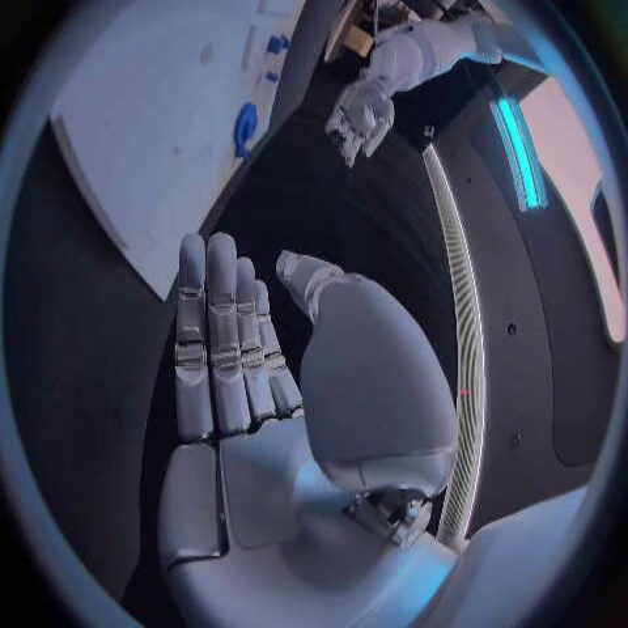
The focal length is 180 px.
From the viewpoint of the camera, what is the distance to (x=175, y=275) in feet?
0.67

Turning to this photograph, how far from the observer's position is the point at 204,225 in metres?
0.24
